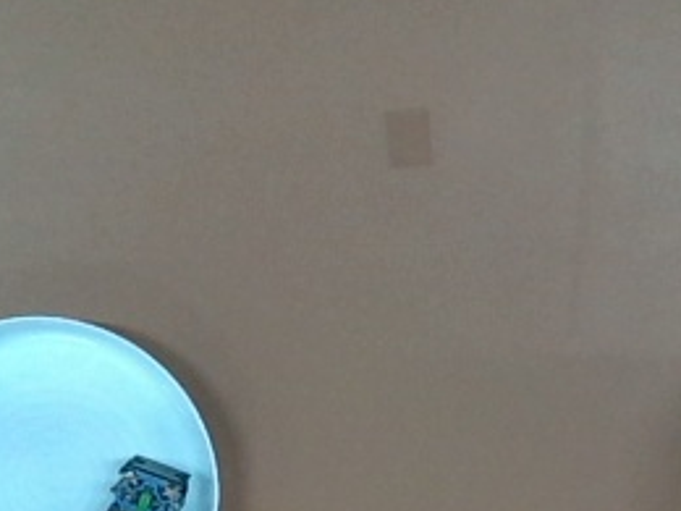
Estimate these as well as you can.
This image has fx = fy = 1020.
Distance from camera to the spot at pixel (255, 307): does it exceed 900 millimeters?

nope

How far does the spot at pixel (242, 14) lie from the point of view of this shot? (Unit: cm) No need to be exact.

55 centimeters

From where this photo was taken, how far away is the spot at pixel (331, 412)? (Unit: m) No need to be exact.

0.55 meters

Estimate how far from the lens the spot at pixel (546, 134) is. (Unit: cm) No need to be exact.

55 centimeters

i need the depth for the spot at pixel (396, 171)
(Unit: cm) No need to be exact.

55 centimeters

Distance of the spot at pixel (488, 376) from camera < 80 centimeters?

yep

